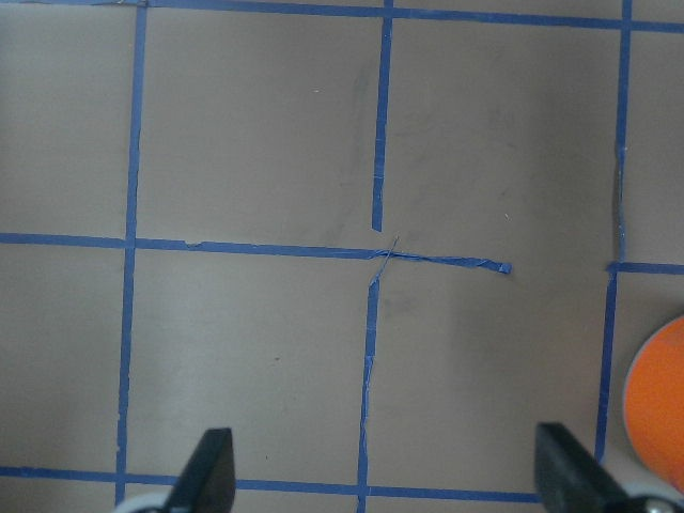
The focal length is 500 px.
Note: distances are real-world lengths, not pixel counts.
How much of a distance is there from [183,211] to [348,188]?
16.7cm

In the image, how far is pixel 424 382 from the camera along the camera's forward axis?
503 millimetres

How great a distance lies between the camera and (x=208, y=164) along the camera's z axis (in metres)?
0.496

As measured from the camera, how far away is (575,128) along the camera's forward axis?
0.494m

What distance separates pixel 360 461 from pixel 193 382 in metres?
0.187

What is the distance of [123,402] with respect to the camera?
0.503 meters

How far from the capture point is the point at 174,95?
49.4cm

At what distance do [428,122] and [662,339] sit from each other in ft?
1.015

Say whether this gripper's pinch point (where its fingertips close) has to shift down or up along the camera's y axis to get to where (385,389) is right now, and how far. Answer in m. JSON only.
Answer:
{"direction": "down", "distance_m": 0.075}

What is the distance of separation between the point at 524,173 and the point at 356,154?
0.169m

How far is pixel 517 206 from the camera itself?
49.7 cm

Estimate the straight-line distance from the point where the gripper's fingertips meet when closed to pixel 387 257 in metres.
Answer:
0.345

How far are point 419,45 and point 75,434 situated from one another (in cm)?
52.4

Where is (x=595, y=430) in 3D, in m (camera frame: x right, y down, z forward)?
(0.257, 0.175, 0.504)

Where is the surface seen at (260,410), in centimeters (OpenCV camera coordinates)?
(-8.4, 15.5, 50.3)

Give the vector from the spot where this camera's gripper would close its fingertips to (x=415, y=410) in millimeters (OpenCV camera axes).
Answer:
(61, 97, 343)

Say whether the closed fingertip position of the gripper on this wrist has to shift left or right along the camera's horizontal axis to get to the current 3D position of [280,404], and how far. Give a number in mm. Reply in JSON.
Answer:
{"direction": "left", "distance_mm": 76}

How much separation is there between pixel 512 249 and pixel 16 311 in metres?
0.504

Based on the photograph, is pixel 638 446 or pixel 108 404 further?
pixel 108 404

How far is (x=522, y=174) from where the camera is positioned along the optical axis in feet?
1.628

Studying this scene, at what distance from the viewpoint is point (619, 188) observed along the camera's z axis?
1.626 feet

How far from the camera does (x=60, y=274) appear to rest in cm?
49.9

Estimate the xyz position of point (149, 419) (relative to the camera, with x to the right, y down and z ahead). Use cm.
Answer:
(-19.8, 16.4, 50.4)
